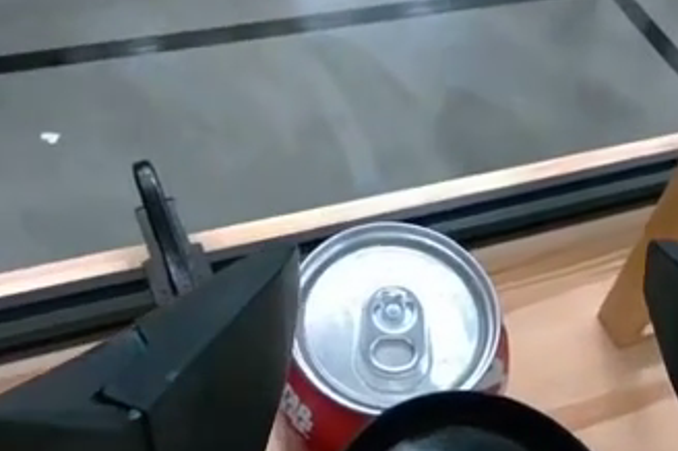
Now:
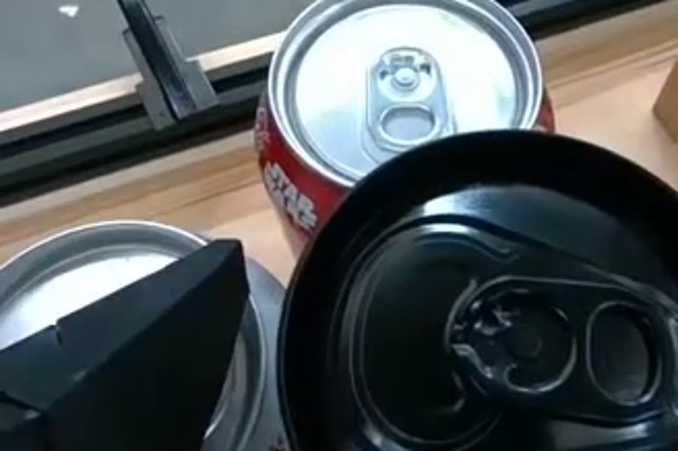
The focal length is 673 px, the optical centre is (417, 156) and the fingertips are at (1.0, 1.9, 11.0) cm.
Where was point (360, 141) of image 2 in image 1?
[354, 363]
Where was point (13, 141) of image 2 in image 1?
[21, 305]
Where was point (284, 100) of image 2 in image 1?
[295, 323]
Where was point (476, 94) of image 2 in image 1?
[448, 329]
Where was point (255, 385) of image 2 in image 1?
out of view
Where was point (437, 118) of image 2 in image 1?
[416, 350]
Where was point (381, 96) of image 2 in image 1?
[373, 327]
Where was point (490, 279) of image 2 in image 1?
out of view
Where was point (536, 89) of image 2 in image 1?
[495, 328]
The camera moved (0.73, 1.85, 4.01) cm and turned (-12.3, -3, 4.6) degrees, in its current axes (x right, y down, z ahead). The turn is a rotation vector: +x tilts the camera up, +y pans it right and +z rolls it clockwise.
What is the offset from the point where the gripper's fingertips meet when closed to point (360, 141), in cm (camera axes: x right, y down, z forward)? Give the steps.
Match in image 1: (354, 363)
Lens distortion: small
Without the rotation = (354, 363) rotated by (12.3, 3, -4.6) degrees = (402, 215)
Shift in y = 215 − 141 = 74 px
Pixels from centre = 215 − 156 = 59 px
Depth = (focal length × move down − pixels from centre × move ahead) ÷ shift = (673 × 1.85 − 59 × 4.01) ÷ 74 = (1245.05 − 236.59) ÷ 74 = 1008.46 ÷ 74 = 13.6 cm
Right of the camera = (x − centre x) × depth ÷ focal length = (360 − 417) × 13.6 ÷ 673 = -1.2 cm
Down from the camera = (y − centre y) × depth ÷ focal length = (141 − 156) × 13.6 ÷ 673 = -0.3 cm
Offset = (right, down, depth) − fingertips = (-1.2, -0.3, 13.6) − (1.0, 1.9, 11.0) = (-2.2, -2.2, 2.6) cm
Would closing now pinch that exact spot? no
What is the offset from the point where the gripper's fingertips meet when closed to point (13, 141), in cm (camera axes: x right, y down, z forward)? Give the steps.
Match in image 1: (21, 305)
Lens distortion: small
Without the rotation = (21, 305) rotated by (12.3, 3, -4.6) degrees = (84, 184)
Shift in x = 84 − 13 = 71 px
Pixels from centre = 84 − 417 = -333 px
Depth = (focal length × move right − pixels from centre × move ahead) ÷ shift = (673 × 0.73 − (-333) × 4.01) ÷ 71 = (491.29 − (-1335.33)) ÷ 71 = 1826.62 ÷ 71 = 25.7 cm
Right of the camera ≈ -15.6 cm
Down from the camera ≈ -0.6 cm
Offset = (right, down, depth) − fingertips = (-15.6, -0.6, 25.7) − (1.0, 1.9, 11.0) = (-16.6, -2.5, 14.7) cm
Would closing now pinch that exact spot? no
